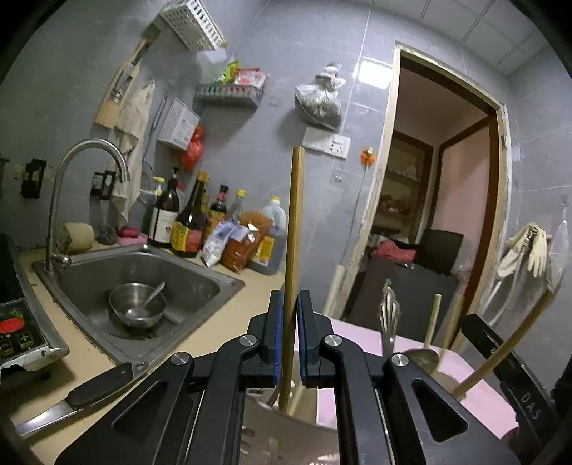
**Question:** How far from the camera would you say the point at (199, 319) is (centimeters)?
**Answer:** about 33 centimeters

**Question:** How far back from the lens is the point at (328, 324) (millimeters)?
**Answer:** about 95 millimeters

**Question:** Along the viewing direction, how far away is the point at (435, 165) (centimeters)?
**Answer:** about 174 centimeters

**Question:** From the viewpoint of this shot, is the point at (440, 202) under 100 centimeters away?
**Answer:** no

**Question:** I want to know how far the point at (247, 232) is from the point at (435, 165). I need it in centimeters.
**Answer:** about 207 centimeters

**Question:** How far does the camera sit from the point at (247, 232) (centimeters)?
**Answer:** about 68 centimeters

